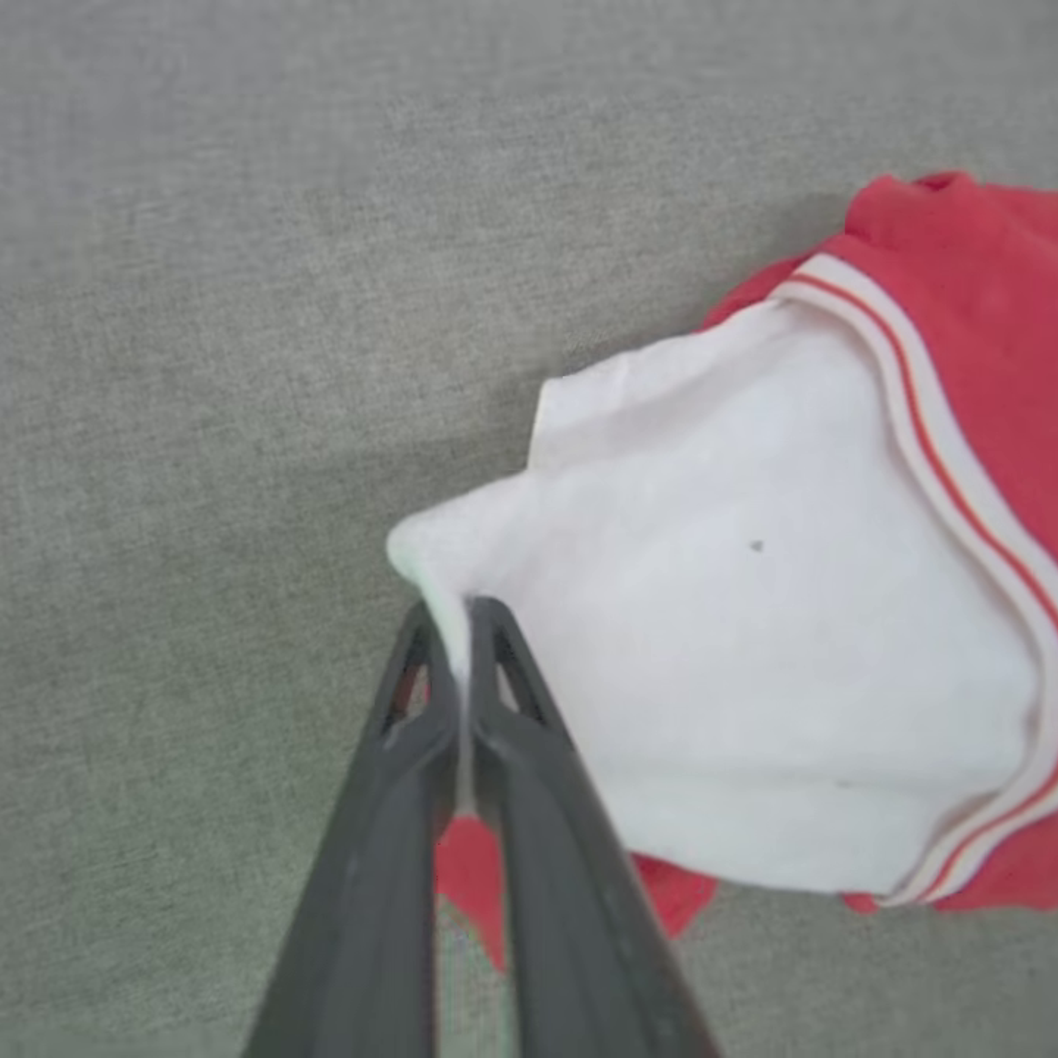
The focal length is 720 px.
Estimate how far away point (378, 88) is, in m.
0.199
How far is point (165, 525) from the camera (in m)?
0.166
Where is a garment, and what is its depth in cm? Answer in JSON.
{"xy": [1039, 659], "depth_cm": 15.1}
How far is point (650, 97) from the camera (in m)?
0.203
